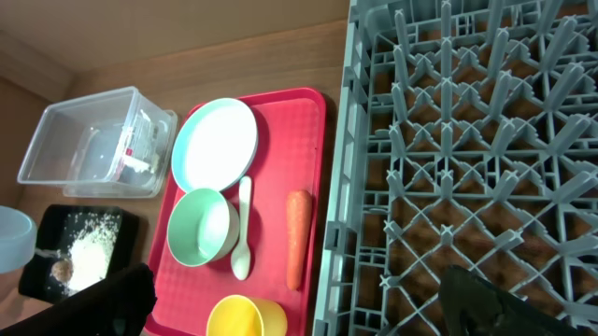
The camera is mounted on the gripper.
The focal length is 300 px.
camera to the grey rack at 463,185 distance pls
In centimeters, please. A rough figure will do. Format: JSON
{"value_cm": 35}
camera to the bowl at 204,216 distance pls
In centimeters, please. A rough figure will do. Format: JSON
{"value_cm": 50}
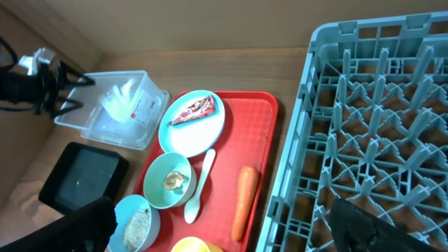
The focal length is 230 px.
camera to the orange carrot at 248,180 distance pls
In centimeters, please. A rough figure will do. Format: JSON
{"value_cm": 41}
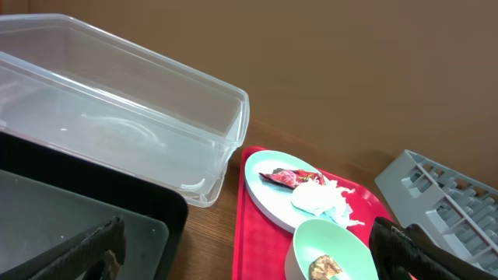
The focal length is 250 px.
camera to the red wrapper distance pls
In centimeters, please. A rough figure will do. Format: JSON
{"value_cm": 44}
